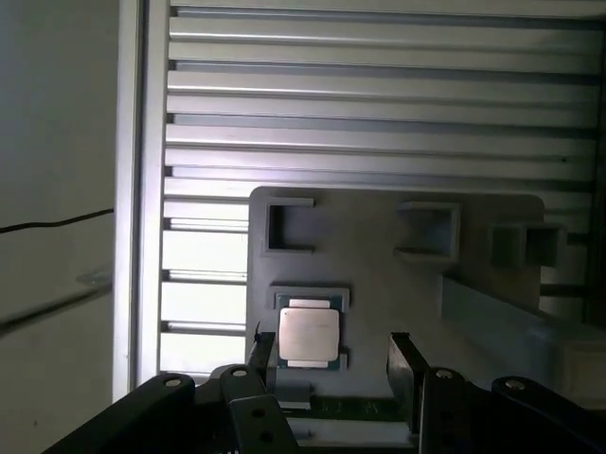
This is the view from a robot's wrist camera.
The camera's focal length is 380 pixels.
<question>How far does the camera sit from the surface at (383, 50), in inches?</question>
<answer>About 10.9 in.</answer>
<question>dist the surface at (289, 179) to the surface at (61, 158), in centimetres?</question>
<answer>108.9 cm</answer>
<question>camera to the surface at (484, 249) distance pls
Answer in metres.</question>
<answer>The surface at (484, 249) sits about 0.275 m away.</answer>
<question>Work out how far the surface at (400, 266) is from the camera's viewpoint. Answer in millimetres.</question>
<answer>The depth is 276 mm.</answer>
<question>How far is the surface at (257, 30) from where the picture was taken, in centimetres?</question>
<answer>Its depth is about 27.7 cm.</answer>
